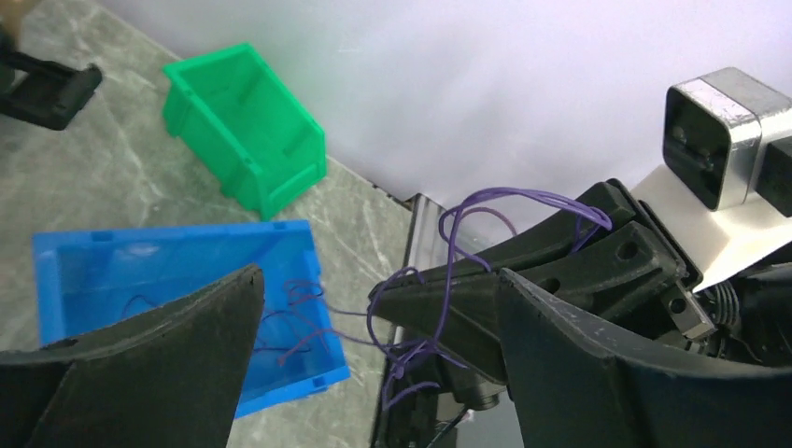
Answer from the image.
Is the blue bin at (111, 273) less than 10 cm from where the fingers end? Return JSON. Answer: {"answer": false}
